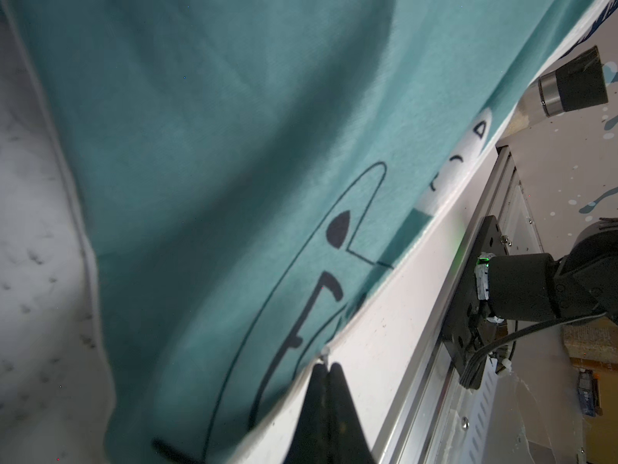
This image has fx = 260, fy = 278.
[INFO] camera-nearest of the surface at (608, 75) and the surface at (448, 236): The surface at (448, 236)
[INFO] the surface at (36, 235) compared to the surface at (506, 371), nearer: The surface at (36, 235)
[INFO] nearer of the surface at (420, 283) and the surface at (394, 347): The surface at (394, 347)
